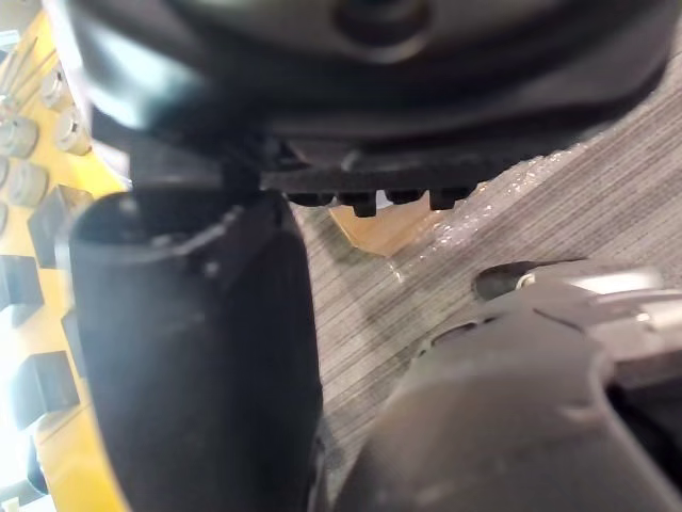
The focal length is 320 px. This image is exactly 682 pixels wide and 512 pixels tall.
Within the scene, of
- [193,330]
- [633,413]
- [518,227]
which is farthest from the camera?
[518,227]

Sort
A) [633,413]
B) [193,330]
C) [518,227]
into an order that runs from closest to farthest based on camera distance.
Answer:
[193,330] < [633,413] < [518,227]

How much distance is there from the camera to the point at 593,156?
0.499 metres

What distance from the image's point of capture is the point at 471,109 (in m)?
0.049

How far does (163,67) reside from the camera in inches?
1.72

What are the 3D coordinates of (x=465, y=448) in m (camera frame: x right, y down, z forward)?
(0.023, 0.037, 0.063)

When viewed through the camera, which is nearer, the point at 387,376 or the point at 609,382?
the point at 609,382

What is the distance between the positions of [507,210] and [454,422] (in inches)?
21.46

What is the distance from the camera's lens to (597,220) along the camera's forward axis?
0.497m

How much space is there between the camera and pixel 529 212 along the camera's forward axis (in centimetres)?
53.0

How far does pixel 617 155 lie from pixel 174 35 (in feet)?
2.091

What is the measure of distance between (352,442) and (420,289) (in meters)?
0.340

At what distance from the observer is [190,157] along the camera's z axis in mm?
49

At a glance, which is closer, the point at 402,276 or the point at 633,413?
the point at 633,413

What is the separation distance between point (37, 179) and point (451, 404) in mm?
821

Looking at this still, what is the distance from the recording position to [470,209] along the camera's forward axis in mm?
563

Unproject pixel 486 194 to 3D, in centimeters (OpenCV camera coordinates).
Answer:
(23.9, -11.5, 55.4)

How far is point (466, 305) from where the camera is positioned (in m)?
0.567

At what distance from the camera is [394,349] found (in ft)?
2.015

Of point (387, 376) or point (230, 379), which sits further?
point (387, 376)

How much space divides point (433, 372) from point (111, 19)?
0.333ft

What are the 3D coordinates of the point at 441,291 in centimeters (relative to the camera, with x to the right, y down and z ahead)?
(17.0, 5.5, 58.2)
